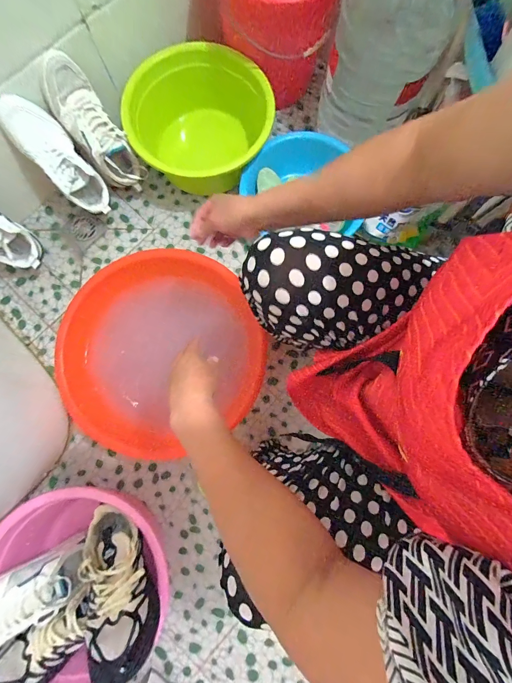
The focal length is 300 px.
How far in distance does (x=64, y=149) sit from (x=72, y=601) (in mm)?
1024

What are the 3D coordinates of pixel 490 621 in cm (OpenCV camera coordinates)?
(10.9, 13.1, 13.8)

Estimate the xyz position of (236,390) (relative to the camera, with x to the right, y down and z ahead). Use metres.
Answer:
(-0.054, 0.131, 0.799)

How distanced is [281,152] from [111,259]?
0.585 meters

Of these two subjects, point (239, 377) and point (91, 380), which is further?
point (239, 377)

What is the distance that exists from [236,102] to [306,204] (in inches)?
28.20

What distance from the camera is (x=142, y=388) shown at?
73.8cm

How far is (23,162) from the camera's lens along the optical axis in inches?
31.80

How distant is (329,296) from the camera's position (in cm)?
34.2

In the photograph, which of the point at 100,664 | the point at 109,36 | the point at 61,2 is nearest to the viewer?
the point at 100,664

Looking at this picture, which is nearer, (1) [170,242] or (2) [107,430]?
(2) [107,430]

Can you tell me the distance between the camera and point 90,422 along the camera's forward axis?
0.649m

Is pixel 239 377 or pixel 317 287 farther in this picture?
pixel 239 377

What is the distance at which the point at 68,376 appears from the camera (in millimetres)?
669

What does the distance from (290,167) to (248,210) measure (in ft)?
1.911

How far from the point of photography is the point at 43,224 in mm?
894

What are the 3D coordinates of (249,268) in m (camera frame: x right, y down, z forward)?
(-0.007, -0.086, 0.349)

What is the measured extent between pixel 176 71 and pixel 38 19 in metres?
0.312

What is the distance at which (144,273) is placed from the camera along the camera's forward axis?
71.9cm

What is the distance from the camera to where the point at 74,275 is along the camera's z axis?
0.868 m

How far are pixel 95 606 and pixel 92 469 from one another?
323mm

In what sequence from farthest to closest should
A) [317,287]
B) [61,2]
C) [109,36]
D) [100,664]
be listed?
[109,36] > [61,2] > [100,664] > [317,287]

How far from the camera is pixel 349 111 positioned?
78.4 centimetres
